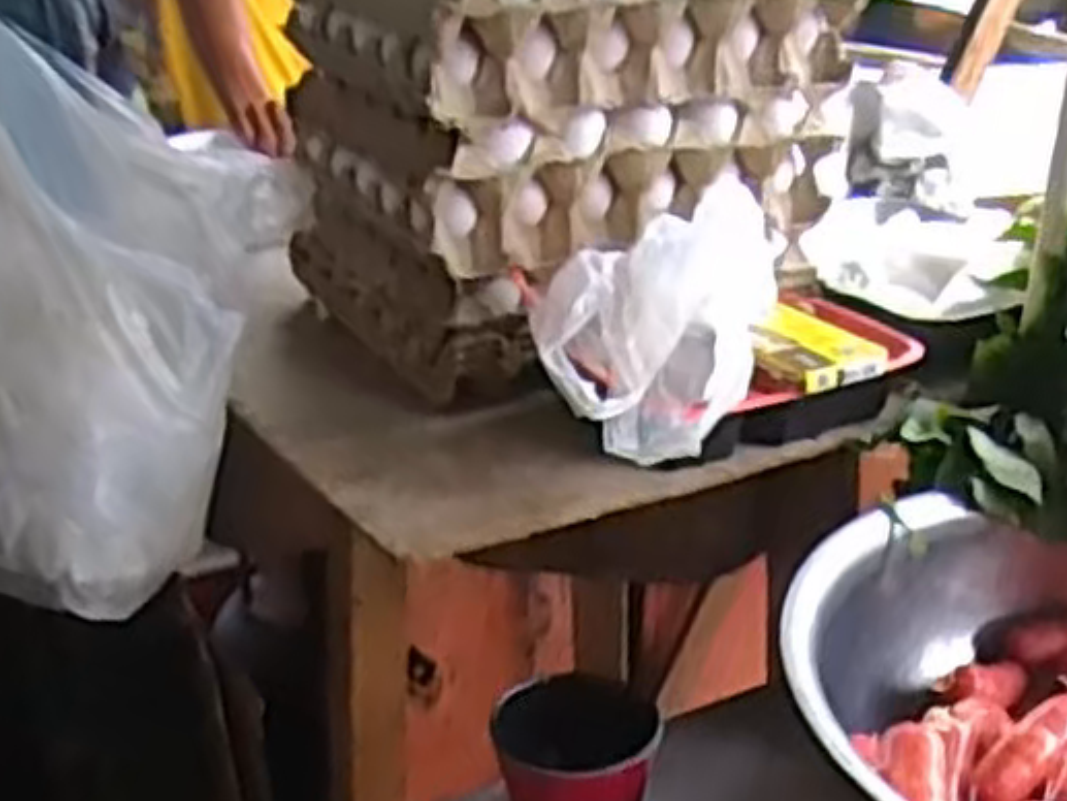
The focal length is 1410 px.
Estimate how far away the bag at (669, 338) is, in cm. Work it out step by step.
Opposite edges: (545, 373), (778, 246)
Real size ≈ 15.2 cm
Apparent size = √((778 - 545)² + (373 - 246)²) = 265 px
Distance from the camera = focal length × real size / apparent size = 1410 × 15.2 / 265 = 80.9 cm
